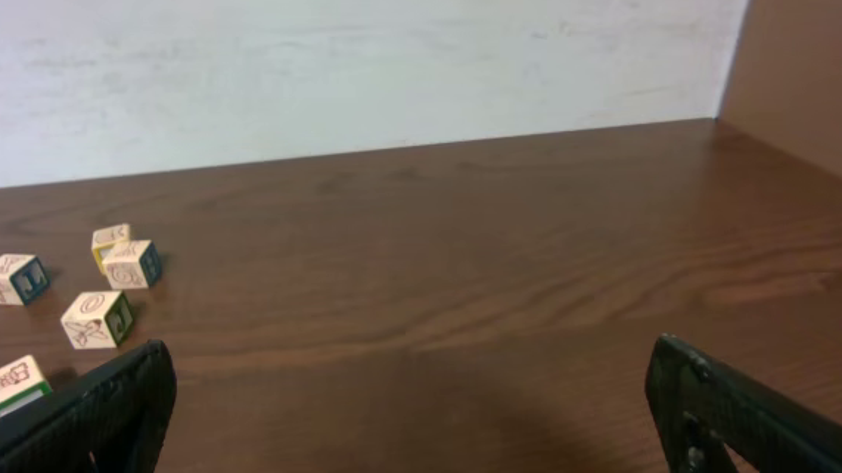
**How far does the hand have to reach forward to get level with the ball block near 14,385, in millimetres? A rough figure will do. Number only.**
134

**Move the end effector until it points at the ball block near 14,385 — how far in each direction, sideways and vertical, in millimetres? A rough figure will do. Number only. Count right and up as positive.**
[-226, -139]

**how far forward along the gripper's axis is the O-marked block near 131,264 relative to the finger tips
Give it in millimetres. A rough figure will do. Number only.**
255

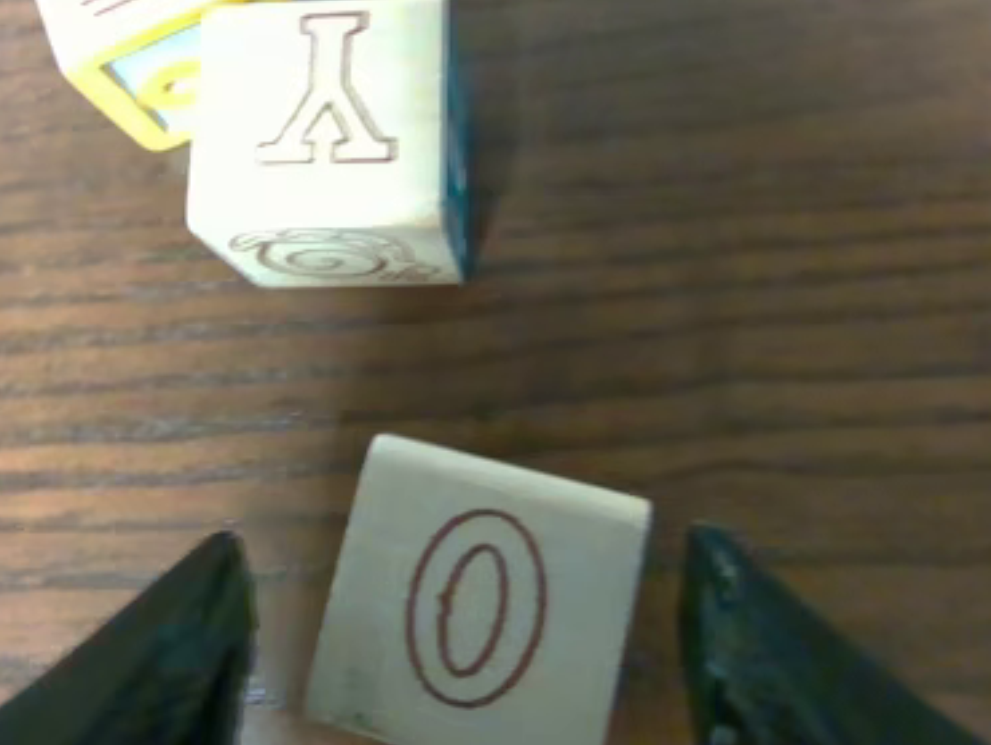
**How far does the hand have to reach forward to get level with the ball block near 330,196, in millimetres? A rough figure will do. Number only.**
24

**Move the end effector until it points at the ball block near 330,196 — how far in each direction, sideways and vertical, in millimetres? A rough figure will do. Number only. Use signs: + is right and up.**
[-14, 39]

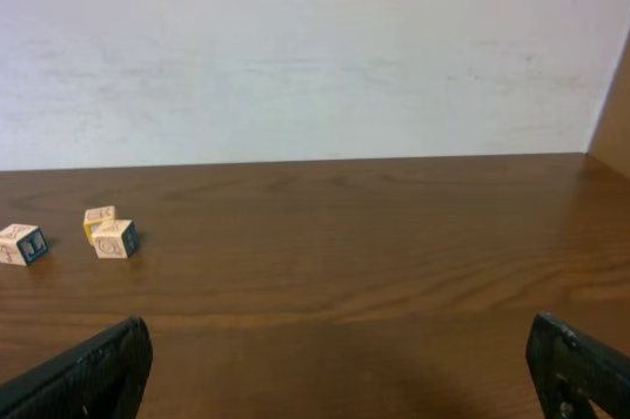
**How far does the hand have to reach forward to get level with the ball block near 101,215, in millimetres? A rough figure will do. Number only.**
296

